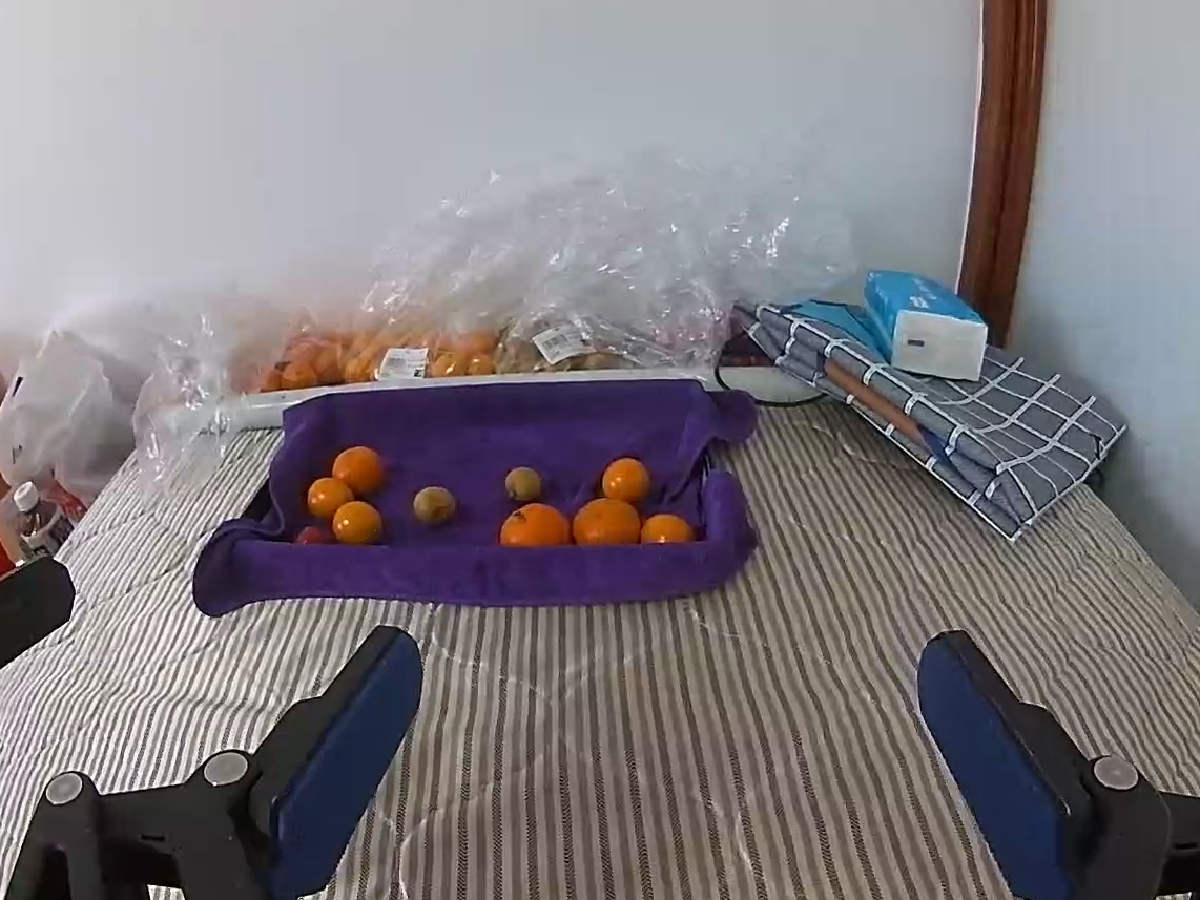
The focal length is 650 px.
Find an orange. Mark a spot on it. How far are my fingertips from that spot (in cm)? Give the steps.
Where the fingertips would meet: at (674, 634), depth ≈ 12.9 cm
Orange: at (602, 520), depth ≈ 38.1 cm
Ahead = object depth - fingertip depth = 38.1 - 12.9 = 25.2 cm
Right of the fingertips ≈ -4.1 cm
Down from the fingertips ≈ 0.2 cm
Total distance = √(ahead² + right² + down²) = √(25.2² + (-4.1)² + 0.2²) = 25.5 cm
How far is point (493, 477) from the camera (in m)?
0.470
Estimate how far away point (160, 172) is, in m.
0.524
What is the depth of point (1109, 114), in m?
0.446
